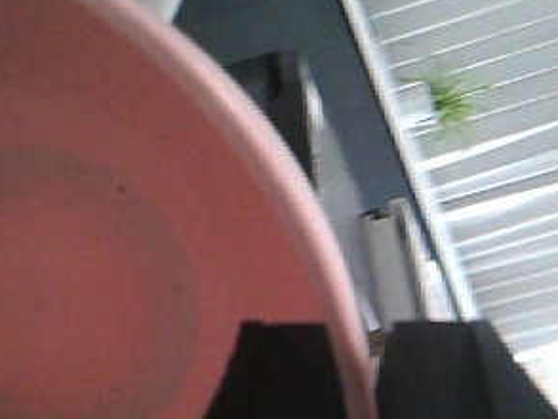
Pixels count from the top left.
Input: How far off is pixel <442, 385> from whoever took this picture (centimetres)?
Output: 9.7 cm.
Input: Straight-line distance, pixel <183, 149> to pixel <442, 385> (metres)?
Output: 0.058 m.
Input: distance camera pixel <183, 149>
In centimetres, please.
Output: 13.9 cm.
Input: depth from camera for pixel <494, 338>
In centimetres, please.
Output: 10.2 cm.
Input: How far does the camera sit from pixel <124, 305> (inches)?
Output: 6.2 in.
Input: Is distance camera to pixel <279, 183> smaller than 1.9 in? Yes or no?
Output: No.
